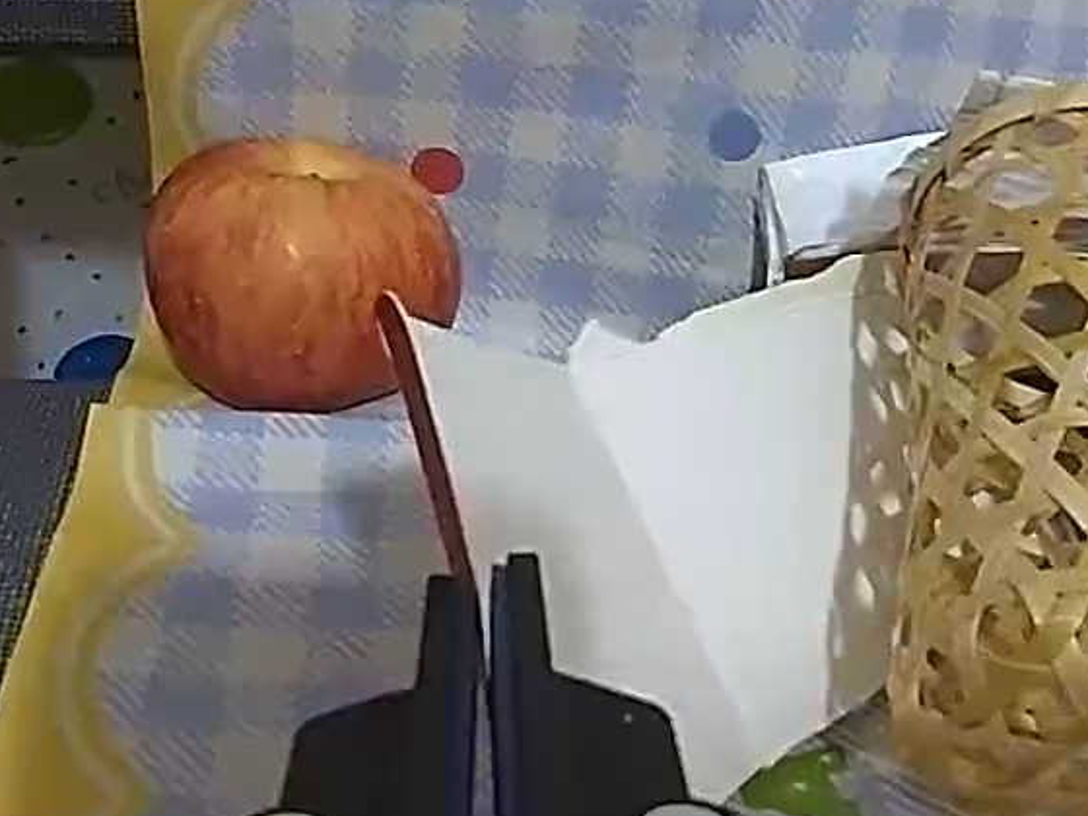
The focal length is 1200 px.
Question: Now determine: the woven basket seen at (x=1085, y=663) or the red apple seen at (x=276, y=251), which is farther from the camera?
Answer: the red apple

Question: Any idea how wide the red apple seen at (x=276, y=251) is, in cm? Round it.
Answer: about 8 centimeters

